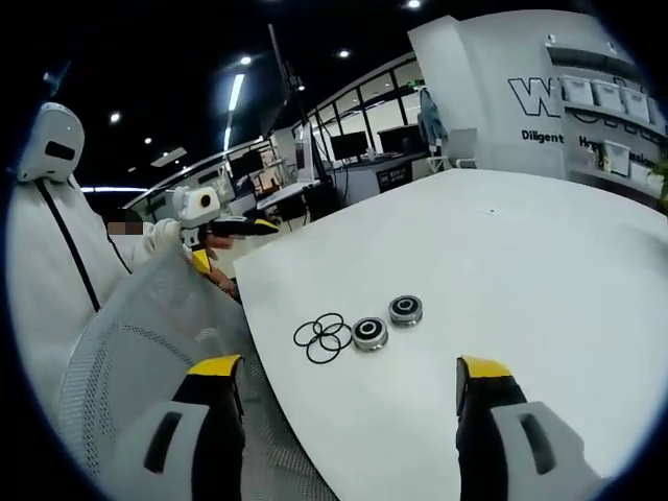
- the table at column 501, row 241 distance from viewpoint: 339 mm
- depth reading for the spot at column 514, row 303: 215 mm
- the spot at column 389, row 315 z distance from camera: 259 mm
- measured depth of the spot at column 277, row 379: 222 mm
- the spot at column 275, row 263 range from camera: 519 mm
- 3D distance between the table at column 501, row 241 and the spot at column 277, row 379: 427 mm
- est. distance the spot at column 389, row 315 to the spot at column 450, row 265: 146 mm
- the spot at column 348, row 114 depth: 4104 mm
